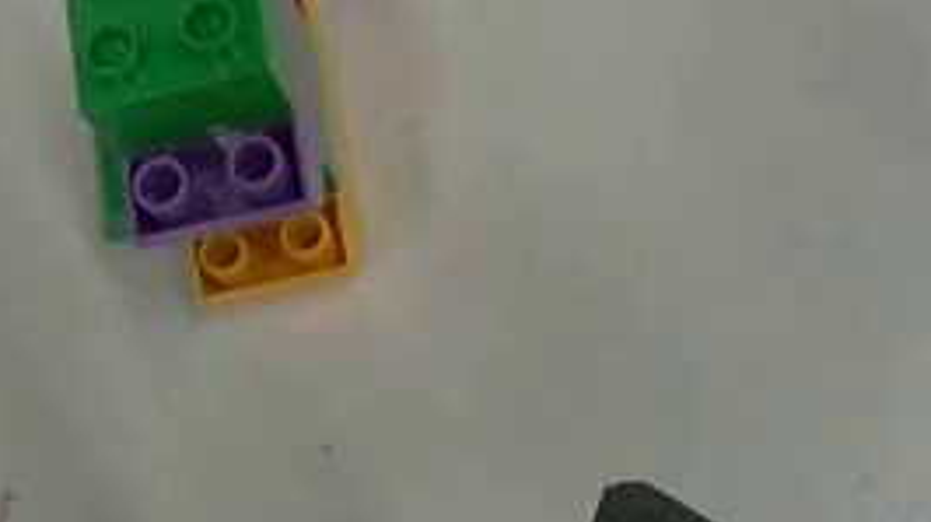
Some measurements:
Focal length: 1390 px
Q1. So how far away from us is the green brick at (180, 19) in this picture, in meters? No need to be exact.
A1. 0.21 meters

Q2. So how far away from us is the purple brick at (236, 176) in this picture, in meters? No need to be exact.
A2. 0.22 meters

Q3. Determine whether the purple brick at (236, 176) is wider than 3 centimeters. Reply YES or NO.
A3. NO

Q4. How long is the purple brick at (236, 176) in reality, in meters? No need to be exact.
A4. 0.03 meters

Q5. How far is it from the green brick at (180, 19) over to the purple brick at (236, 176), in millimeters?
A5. 27 millimeters

